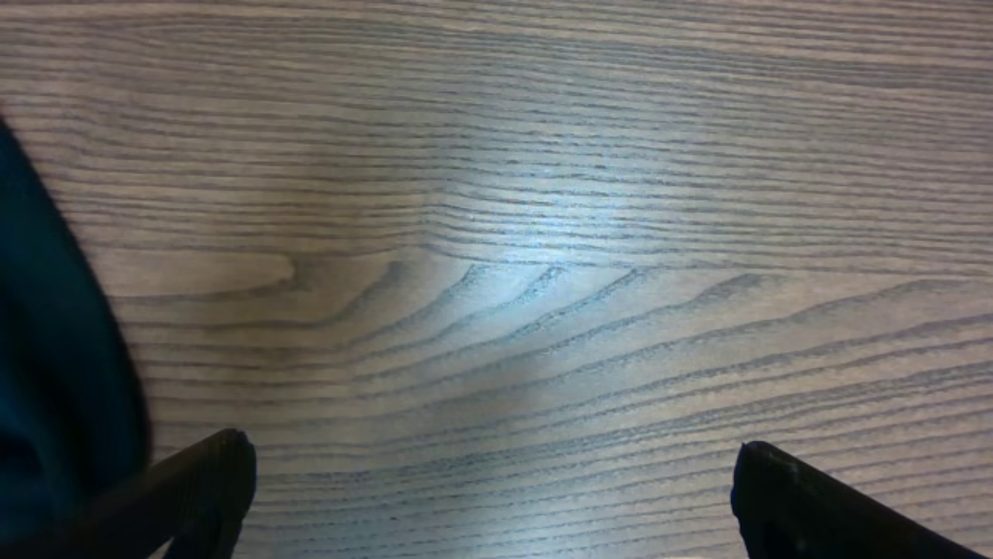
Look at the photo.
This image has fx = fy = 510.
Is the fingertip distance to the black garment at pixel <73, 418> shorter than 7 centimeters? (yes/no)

no

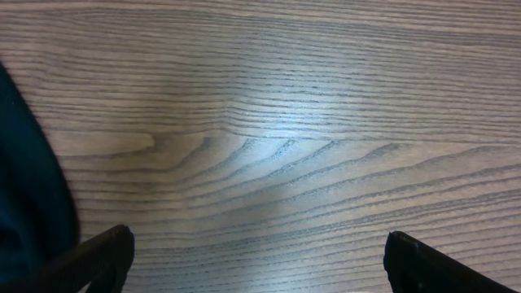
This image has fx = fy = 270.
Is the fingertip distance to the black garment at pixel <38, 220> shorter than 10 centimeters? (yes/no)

no

